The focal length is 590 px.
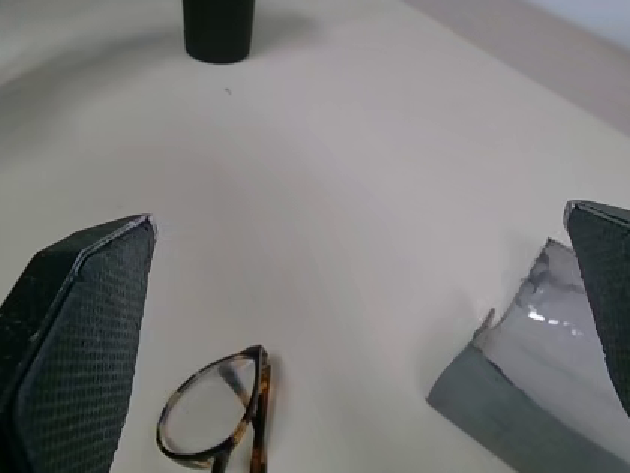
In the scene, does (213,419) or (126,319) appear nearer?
(126,319)

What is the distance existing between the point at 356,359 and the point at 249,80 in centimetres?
29.8

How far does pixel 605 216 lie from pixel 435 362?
0.669ft

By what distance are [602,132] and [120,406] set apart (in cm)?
51.3

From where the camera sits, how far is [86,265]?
2.86 inches

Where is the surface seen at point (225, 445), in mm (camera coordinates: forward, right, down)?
(230, -34, 79)

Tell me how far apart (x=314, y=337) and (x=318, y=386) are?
28 millimetres

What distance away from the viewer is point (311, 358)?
27.7 centimetres

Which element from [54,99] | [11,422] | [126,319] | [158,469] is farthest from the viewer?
[54,99]

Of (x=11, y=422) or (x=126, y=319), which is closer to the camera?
(x=11, y=422)

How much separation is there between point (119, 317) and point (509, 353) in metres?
0.246

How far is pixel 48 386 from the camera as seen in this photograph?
0.063 m

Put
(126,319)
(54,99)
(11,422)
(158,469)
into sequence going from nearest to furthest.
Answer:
(11,422) < (126,319) < (158,469) < (54,99)

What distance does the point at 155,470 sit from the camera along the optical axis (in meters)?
0.228

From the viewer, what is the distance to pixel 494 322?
306 mm

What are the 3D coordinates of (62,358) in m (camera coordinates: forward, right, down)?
(0.066, -0.028, 0.013)

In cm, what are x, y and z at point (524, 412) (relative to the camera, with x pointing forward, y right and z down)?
(24.2, 8.3, 7.0)

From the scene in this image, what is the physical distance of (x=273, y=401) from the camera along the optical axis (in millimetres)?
257

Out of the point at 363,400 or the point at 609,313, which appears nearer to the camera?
the point at 609,313

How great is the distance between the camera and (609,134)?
0.503 m

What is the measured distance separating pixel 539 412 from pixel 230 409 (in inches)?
4.90

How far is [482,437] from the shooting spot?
0.254 metres

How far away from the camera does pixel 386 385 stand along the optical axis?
0.888ft
